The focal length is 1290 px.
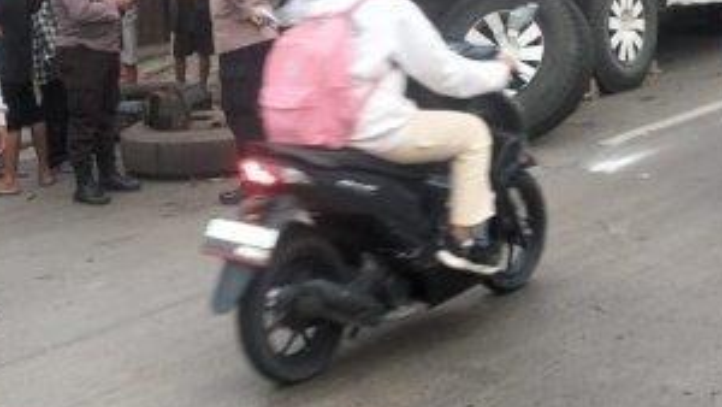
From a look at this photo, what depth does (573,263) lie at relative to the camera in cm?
561

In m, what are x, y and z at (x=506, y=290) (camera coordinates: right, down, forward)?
(0.56, 0.33, 5.20)

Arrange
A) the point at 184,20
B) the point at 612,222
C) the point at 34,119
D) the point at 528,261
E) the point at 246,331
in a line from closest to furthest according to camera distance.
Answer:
the point at 246,331
the point at 528,261
the point at 612,222
the point at 34,119
the point at 184,20

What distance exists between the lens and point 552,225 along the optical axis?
6229mm

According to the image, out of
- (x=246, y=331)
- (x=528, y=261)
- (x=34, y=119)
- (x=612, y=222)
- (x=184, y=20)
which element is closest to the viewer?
(x=246, y=331)

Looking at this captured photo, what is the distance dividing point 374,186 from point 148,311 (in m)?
1.39

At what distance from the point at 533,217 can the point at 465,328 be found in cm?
61

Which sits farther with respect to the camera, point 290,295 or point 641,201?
point 641,201

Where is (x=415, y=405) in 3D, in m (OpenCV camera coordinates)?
(0.16, 0.64, 4.22)

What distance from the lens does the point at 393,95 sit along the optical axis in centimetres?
439

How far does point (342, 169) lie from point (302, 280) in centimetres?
39

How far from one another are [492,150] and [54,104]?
14.1 feet

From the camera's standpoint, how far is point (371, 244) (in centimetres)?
453

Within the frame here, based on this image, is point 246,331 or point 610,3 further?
point 610,3

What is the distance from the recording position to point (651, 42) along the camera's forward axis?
365 inches

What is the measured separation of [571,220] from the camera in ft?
20.6

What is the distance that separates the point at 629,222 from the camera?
6173 mm

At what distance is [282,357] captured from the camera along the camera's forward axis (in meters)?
4.33

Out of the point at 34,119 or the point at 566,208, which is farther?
the point at 34,119

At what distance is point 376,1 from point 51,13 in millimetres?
4178

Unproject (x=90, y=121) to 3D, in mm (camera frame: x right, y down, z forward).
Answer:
(-1564, -468, 7369)

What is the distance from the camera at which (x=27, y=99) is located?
7.91 meters

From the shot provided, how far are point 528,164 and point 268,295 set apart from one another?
1396mm
